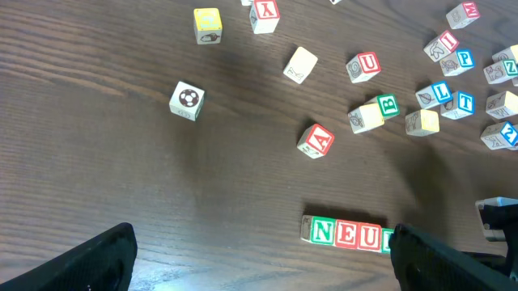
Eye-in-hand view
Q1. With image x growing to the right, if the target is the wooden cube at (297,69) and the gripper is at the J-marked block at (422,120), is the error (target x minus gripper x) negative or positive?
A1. negative

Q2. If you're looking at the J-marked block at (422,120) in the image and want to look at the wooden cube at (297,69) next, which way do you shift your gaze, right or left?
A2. left

